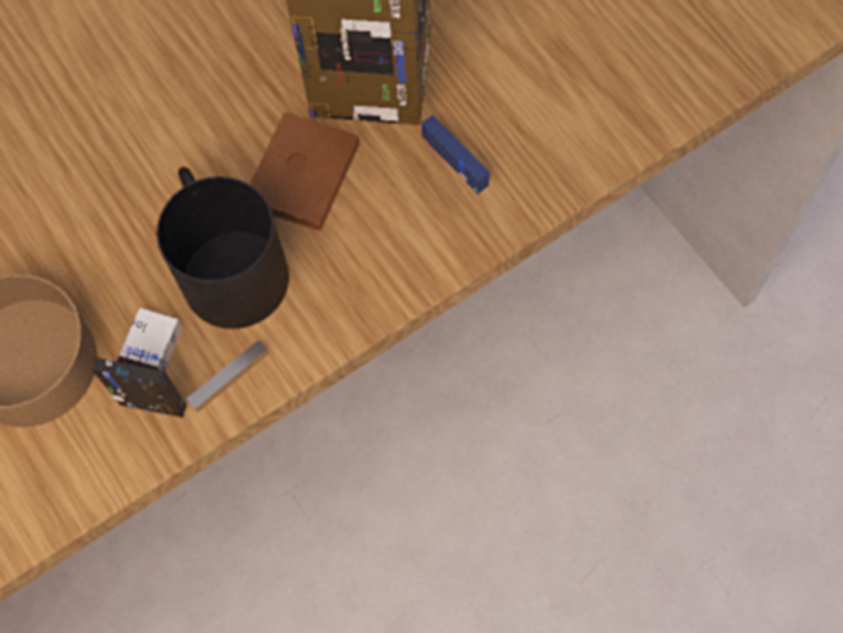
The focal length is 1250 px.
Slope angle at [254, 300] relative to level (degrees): 90
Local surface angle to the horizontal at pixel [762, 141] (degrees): 90
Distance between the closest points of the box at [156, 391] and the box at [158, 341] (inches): 0.2
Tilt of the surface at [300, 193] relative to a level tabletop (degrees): 0
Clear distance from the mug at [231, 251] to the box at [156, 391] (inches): 2.6
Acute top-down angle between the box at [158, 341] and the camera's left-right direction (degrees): 72
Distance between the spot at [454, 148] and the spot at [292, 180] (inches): 5.2
